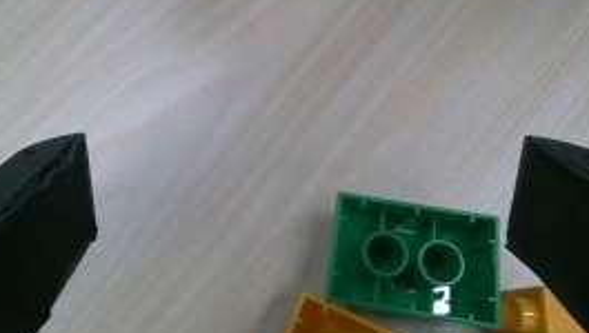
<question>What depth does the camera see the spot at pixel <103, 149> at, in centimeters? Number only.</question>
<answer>17.3</answer>
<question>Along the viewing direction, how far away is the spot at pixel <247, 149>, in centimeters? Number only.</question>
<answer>17.6</answer>
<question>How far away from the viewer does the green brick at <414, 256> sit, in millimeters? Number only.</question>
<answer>145</answer>
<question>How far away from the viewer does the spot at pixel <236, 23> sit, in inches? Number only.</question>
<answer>7.5</answer>
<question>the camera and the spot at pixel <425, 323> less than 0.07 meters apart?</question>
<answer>No.</answer>
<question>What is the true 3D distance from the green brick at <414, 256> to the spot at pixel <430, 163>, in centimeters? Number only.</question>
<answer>4.5</answer>
